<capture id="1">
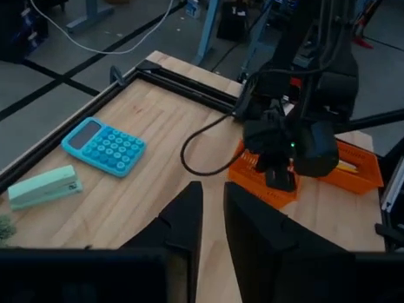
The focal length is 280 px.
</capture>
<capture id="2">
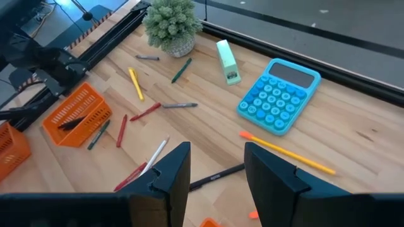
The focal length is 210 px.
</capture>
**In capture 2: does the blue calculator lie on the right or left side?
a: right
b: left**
a

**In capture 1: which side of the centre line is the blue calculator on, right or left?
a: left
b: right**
a

